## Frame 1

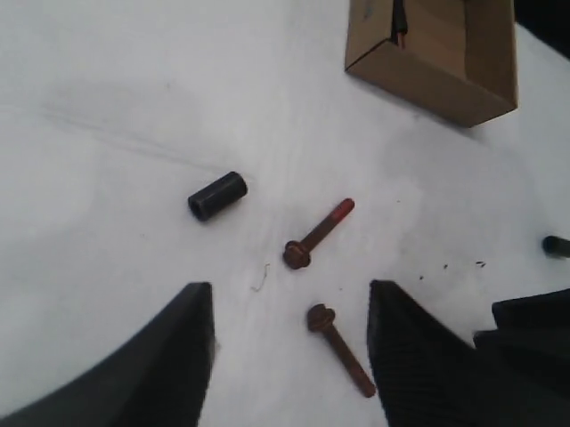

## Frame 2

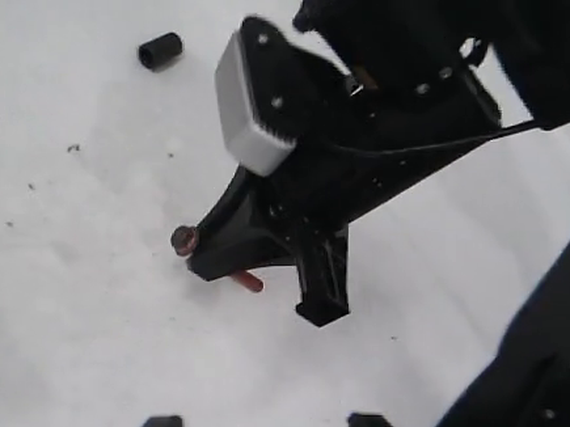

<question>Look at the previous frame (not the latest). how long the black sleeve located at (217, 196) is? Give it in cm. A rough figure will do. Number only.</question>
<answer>4</answer>
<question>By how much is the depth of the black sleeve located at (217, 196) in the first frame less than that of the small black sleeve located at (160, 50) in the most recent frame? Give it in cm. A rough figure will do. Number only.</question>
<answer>22</answer>
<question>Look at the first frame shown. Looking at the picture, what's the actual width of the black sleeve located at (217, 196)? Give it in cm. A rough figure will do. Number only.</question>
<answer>2</answer>
